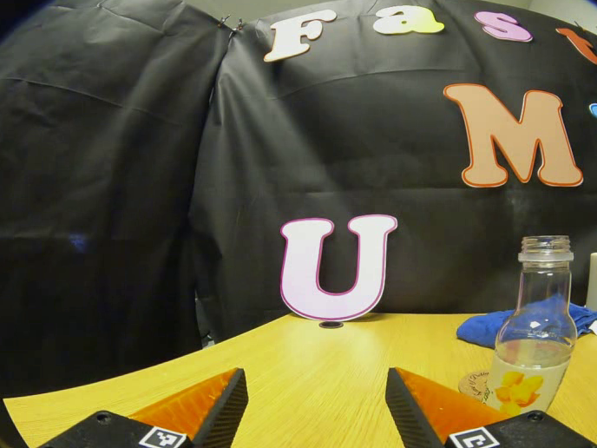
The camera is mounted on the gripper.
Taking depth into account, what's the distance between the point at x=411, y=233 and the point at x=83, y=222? 0.841 m
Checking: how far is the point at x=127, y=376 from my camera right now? 0.297 m
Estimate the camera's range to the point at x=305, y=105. 0.814 m
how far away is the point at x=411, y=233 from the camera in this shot 0.683 m
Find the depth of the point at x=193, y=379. 0.317 m
